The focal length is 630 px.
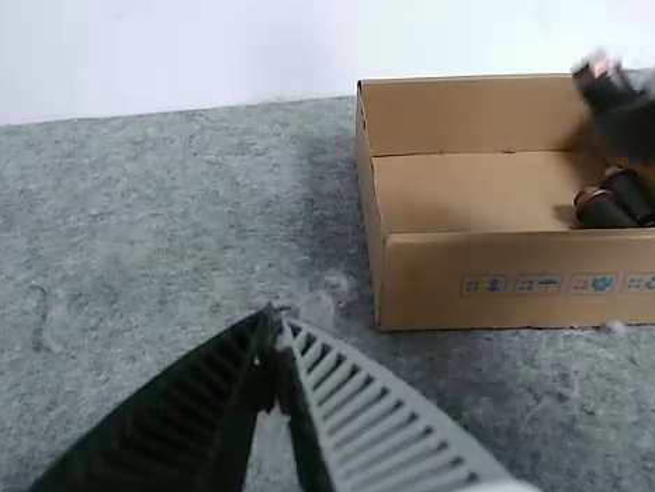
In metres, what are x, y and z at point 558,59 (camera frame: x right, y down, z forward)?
(0.172, -0.139, 0.473)

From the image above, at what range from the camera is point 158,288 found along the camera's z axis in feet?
0.997

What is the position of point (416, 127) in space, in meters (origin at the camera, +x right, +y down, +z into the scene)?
(0.053, -0.071, 0.376)

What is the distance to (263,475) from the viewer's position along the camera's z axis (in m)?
0.227

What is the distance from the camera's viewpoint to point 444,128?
0.378m

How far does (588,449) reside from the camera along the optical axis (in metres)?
0.233

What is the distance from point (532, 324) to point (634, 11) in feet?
0.994

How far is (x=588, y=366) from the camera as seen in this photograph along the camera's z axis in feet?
0.861

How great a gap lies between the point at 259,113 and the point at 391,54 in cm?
10.4

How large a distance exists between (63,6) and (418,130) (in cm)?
24.2

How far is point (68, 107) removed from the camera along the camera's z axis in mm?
445

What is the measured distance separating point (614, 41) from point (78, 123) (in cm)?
39.5

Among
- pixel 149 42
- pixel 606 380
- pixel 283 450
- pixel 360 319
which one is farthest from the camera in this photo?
pixel 149 42

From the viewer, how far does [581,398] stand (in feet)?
0.821

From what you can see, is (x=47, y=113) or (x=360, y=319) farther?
(x=47, y=113)

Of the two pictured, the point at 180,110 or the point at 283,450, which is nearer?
the point at 283,450

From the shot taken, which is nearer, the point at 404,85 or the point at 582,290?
the point at 582,290

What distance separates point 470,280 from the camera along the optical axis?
25.8cm

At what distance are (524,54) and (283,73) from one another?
0.586 feet

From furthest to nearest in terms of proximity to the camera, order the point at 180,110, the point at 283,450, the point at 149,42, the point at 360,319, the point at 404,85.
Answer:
the point at 180,110 → the point at 149,42 → the point at 404,85 → the point at 360,319 → the point at 283,450

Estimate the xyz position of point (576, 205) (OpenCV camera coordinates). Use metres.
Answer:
(0.126, -0.020, 0.324)

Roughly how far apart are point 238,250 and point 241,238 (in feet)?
0.035

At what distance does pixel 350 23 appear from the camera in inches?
17.09
